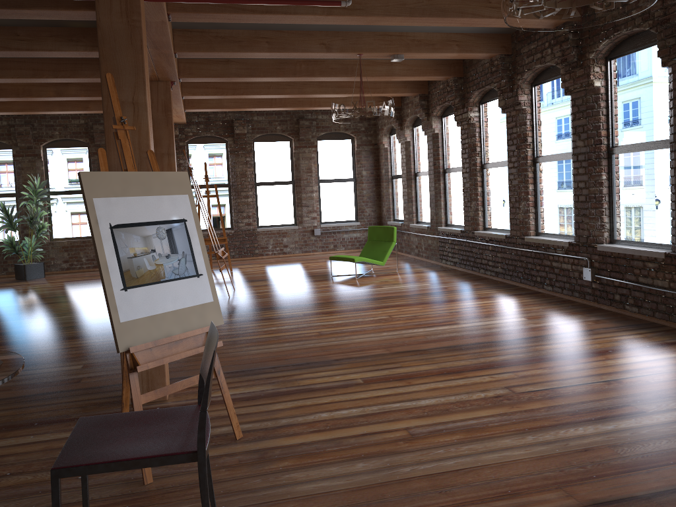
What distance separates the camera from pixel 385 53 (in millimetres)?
7379

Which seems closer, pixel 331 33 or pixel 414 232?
pixel 331 33

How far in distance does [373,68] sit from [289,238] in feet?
18.6

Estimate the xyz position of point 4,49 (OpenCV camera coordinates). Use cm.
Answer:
(-364, -194, 639)

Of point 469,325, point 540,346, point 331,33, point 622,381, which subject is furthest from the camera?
point 331,33

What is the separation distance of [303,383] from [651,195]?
3.96m

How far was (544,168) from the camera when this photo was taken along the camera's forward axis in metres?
7.57

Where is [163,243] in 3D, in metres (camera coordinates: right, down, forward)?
(-0.98, 0.09, 3.30)

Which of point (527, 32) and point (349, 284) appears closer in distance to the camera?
point (527, 32)

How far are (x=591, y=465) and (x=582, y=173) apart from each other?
4.38 m

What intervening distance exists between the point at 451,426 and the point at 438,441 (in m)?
0.23

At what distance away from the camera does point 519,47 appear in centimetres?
759

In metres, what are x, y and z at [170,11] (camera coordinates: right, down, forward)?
(-1.54, -1.98, 5.38)

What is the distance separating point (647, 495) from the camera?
101 inches

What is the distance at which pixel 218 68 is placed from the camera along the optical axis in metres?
8.34

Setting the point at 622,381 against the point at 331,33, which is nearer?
the point at 622,381

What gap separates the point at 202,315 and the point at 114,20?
2083 mm

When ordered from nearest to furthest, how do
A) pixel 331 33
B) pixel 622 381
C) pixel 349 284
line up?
pixel 622 381
pixel 331 33
pixel 349 284

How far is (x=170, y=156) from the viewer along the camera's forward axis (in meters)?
8.24

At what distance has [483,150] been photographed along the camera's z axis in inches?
361

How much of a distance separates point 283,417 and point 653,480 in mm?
2045

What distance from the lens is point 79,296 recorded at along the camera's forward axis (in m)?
9.04

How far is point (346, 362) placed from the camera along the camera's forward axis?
4.81 metres
